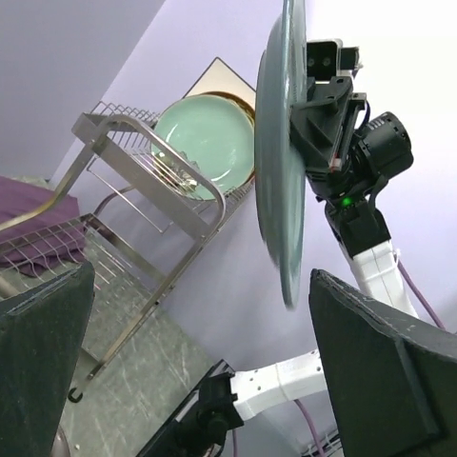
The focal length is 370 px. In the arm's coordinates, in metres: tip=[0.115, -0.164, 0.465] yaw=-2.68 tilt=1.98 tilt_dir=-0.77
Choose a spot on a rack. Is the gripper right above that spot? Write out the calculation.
Rack: pixel (148, 180)
Going straight down, the gripper lands: below the picture
Gap right in the picture: about -0.043 m
Gap up in the picture: about 0.355 m
Picture right, in the arm's axes = (cos(yaw), sin(yaw)) = (cos(-2.68), sin(-2.68)) = (-0.895, -0.445)
Picture up, in the arm's axes = (-sin(yaw), cos(yaw)) = (0.445, -0.895)
Move = gap right * picture right + gap up * picture up = -0.043 * (-0.895, -0.445) + 0.355 * (0.445, -0.895) = (0.196, -0.299) m
Target = tip + move = (0.115, -0.164) + (0.196, -0.299) = (0.311, -0.463) m
Distance to move = sqrt(0.196^2 + (-0.299)^2) = 0.358 m
Lined up (within 0.02 m)? 0.358 >= 0.02, so no
